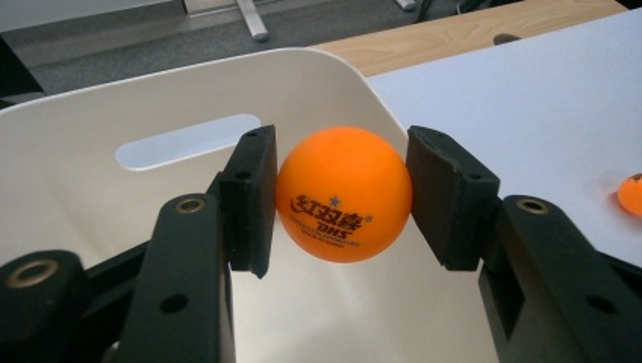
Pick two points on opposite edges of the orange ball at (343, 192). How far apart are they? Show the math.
Real size ≈ 4.4 cm
Opposite edges: (343, 127), (343, 262)
Apparent size = 262 - 127 = 135 px
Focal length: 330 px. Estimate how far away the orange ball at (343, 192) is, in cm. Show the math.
Distance = focal length * real size / apparent size = 330 * 4.4 / 135 = 10.8 cm
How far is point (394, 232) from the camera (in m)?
0.106
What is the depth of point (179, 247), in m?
0.063
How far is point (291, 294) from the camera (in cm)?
24.4
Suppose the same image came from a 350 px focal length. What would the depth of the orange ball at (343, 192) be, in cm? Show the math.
Distance = focal length * real size / apparent size = 350 * 4.4 / 135 = 11.4 cm
